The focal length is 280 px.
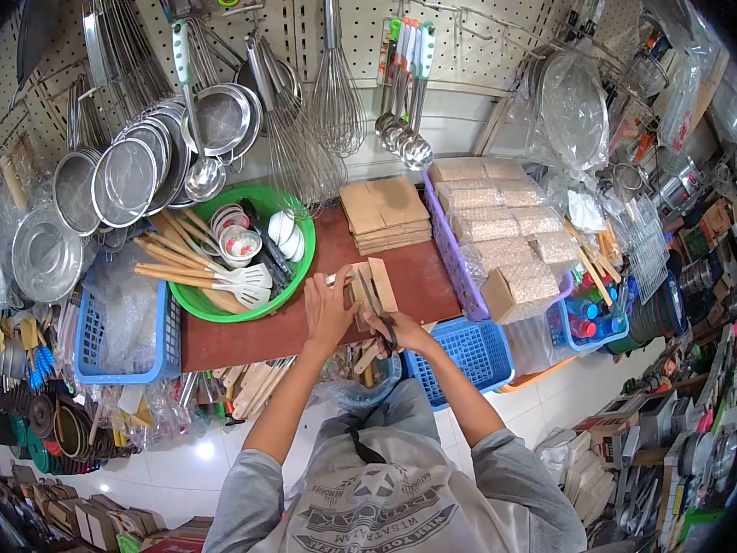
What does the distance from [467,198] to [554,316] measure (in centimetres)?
64.8

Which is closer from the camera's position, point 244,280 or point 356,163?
point 244,280

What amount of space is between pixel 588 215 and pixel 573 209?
0.073 metres

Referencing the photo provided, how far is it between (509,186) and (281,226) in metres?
0.558

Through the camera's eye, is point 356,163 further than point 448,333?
No

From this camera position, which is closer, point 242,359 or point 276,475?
point 276,475

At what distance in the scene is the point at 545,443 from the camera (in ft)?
3.760

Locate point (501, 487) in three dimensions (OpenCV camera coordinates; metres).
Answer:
(0.174, 0.267, 0.256)

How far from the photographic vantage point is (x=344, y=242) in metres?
0.750

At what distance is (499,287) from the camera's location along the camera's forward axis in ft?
1.559

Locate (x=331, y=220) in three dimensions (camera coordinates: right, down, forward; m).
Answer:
(-0.100, -0.155, 0.766)

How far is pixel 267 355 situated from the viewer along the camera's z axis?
1.967 feet

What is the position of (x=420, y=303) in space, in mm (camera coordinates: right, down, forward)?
(127, 64, 681)

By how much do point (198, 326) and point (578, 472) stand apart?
5.899ft

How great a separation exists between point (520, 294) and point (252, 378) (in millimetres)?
875

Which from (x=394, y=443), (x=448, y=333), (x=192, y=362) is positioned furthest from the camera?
(x=448, y=333)

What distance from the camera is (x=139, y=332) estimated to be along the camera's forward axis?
0.527 metres

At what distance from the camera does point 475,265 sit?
53.3 cm

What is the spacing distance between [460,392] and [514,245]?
32.6 centimetres

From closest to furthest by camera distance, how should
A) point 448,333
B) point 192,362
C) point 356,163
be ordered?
1. point 192,362
2. point 356,163
3. point 448,333

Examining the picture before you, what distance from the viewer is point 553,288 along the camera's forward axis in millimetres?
467

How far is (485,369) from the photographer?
110.2 cm

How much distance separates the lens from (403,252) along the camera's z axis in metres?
0.764
